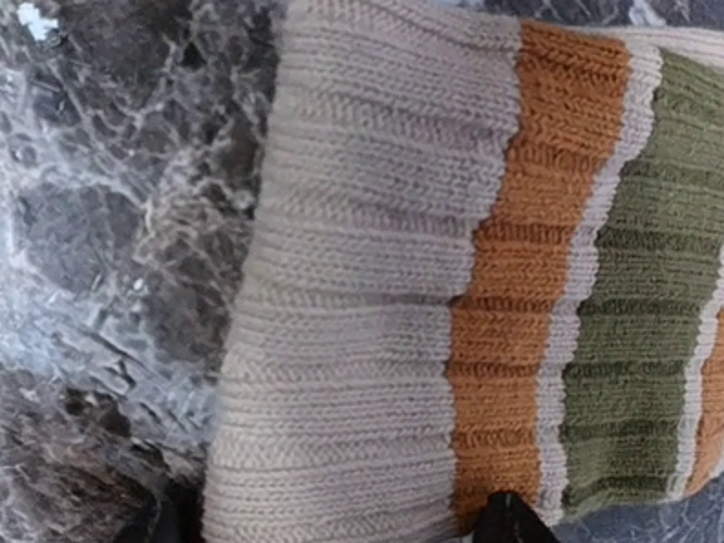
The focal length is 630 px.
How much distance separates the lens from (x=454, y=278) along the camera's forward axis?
3.56 inches

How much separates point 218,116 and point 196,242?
18mm

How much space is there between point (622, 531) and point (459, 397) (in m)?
0.07

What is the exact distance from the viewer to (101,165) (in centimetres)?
7.9

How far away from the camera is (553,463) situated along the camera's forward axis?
10.2 cm

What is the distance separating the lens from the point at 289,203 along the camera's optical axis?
0.262 feet

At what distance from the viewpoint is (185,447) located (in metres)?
0.09

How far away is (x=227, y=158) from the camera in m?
0.09

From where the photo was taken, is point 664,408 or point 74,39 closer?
point 74,39

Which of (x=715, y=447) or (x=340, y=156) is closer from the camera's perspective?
(x=340, y=156)

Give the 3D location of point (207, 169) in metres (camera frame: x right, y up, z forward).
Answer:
(-0.021, 0.014, 0.084)

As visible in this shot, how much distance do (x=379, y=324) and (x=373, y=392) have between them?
0.033ft

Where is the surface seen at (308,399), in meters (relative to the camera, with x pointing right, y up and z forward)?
(-0.007, -0.018, 0.086)

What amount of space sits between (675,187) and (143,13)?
88mm

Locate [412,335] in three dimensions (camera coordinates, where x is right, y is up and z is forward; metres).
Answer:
(0.007, -0.009, 0.090)

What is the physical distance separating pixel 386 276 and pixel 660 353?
2.25 inches

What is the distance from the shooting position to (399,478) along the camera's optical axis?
93 mm

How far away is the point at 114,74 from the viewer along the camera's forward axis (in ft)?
0.25

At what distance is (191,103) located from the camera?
81mm
